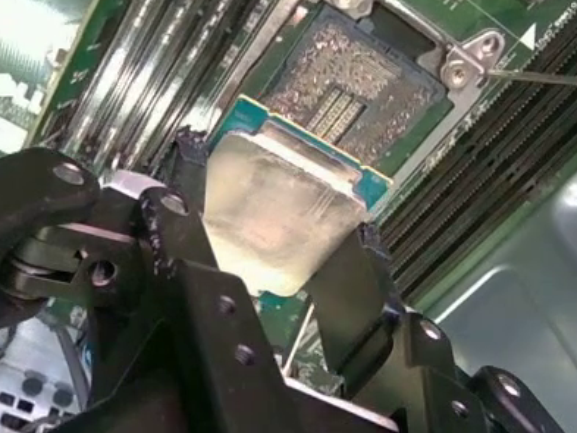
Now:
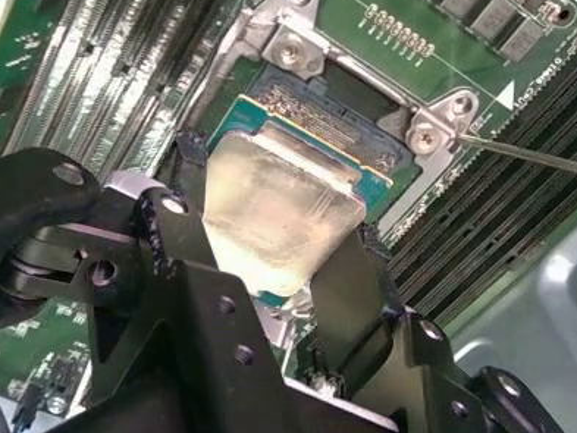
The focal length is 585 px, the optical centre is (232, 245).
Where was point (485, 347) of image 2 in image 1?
[505, 272]
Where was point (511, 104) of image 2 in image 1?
[533, 45]
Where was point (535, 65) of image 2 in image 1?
[554, 9]
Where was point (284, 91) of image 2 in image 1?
[337, 30]
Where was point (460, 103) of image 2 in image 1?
[488, 43]
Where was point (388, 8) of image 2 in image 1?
out of view
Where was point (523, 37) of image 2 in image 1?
out of view
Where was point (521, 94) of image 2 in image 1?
[542, 36]
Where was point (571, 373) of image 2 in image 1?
out of view
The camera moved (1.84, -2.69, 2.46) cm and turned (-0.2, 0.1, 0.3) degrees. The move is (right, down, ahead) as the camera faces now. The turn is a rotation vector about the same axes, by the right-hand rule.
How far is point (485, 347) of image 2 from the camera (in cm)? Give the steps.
Same point in image 1: (505, 272)
Lens distortion: small
Corrected for the turn = (505, 272) rotated by (0.2, -0.1, -0.3) degrees = (504, 269)
Parallax in y = 269 − 347 = -78 px
Pixels from centre = 269 − 245 = 24 px
Depth = (focal length × move down − pixels from centre × move ahead) / parallax = (585 × (-2.69) − 24 × 2.46) / (-78) = (-1573.65 − 59.04) / (-78) = -1632.69 / (-78) = 20.9 cm
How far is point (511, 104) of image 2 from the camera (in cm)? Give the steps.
Same point in image 1: (533, 45)
Lens distortion: small
Corrected for the turn = (533, 45) rotated by (0.2, -0.1, -0.3) degrees = (531, 41)
Parallax in y = 41 − 104 = -63 px
Pixels from centre = 41 − 245 = -204 px
Depth = (focal length × move down − pixels from centre × move ahead) / parallax = (585 × (-2.69) − (-204) × 2.46) / (-63) = (-1573.65 − (-501.84)) / (-63) = -1071.81 / (-63) = 17.0 cm
